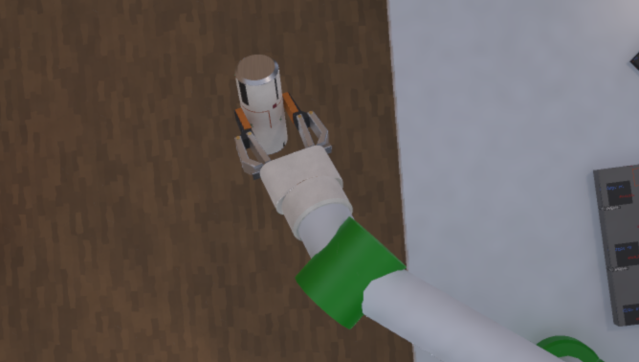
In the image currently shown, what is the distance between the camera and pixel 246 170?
34.81 inches

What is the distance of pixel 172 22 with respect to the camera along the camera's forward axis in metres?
1.723

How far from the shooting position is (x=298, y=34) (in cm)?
171.5

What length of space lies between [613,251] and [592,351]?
5.58 inches

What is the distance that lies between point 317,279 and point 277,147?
0.265 meters

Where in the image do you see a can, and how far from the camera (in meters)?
(262, 101), 0.897 meters

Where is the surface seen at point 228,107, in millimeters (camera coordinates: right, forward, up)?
(-211, 1720, 169)

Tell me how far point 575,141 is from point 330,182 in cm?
43.5

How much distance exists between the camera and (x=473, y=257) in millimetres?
1075

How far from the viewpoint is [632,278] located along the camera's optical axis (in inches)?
41.26

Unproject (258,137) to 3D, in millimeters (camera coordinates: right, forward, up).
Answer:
(-77, 949, 55)

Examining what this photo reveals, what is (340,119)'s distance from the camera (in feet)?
5.621

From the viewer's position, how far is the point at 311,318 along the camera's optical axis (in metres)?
1.716

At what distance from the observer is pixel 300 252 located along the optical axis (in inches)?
67.57
